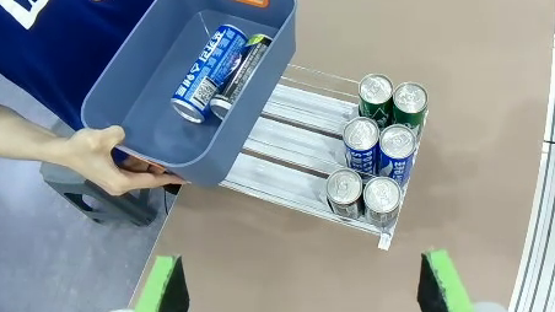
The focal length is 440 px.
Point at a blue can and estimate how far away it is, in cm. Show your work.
Pixel: (219, 59)
Edges: (184, 117), (236, 28)
Size in the image = sqrt((236 - 184)^2 + (117 - 28)^2) = 103 px
Physical size: about 13.7 cm
Distance from the camera = focal length * physical size / size in the image = 440 * 13.7 / 103 = 58.5 cm
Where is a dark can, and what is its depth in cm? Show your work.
Pixel: (360, 133)
Edges: (345, 146), (377, 149)
Size in the image = sqrt((377 - 345)^2 + (149 - 146)^2) = 32 px
Physical size: about 4.4 cm
Distance from the camera = focal length * physical size / size in the image = 440 * 4.4 / 32 = 60.5 cm
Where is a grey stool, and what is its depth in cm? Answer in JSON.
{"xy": [131, 206], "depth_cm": 156.1}
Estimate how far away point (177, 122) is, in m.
0.592
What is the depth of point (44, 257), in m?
1.680
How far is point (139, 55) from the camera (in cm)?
58.2
